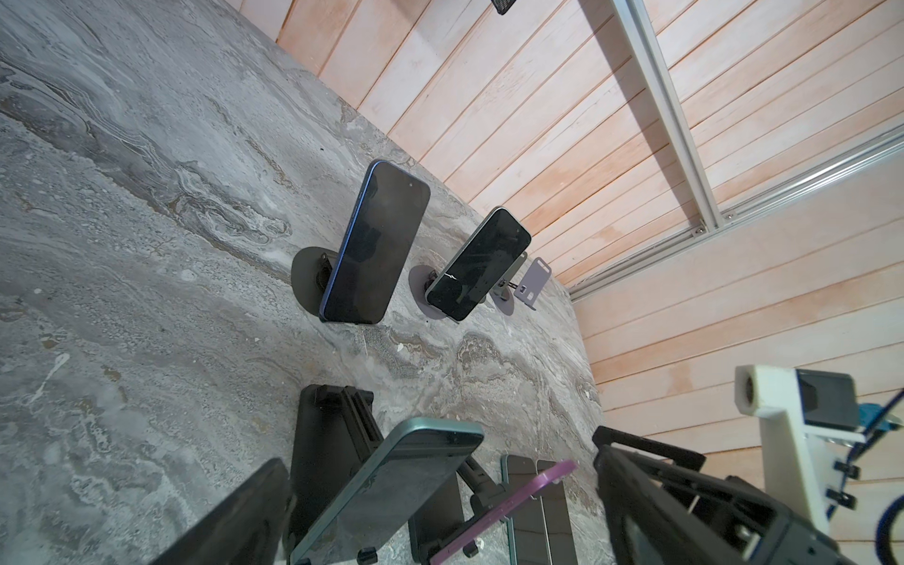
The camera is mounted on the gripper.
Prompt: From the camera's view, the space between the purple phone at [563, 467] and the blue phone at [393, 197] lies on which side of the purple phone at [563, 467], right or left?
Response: left

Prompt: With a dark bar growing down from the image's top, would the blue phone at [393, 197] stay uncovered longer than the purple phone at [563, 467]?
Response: no

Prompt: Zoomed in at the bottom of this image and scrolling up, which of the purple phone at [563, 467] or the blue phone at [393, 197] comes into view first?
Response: the purple phone

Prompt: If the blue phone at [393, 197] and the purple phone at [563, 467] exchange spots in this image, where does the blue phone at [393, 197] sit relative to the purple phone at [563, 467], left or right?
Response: right

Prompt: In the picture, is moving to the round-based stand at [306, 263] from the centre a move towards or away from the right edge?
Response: away from

